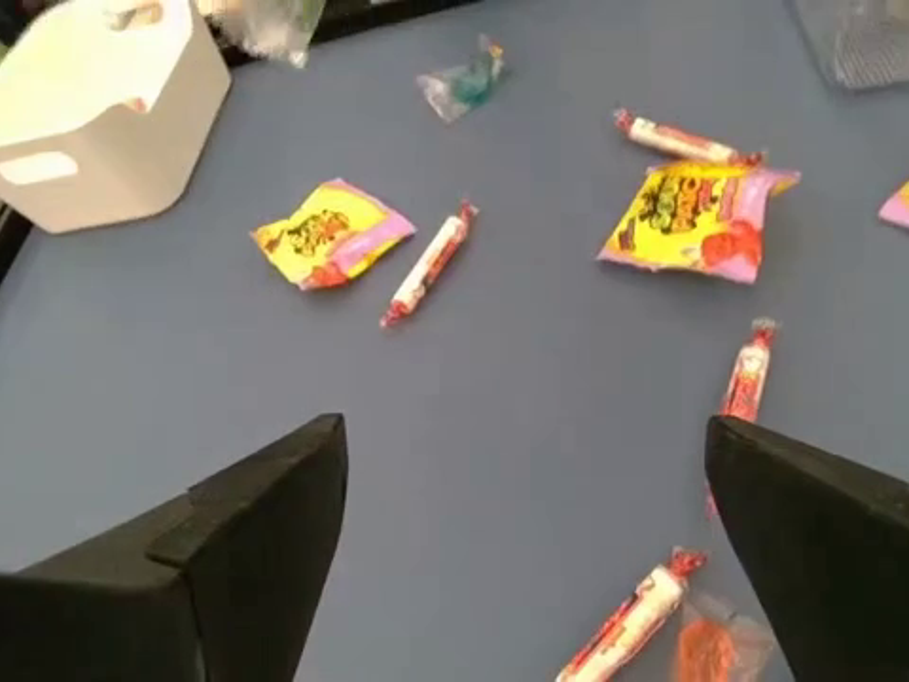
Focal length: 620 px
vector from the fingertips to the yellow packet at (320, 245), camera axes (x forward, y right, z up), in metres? (0.251, -0.100, 0.079)
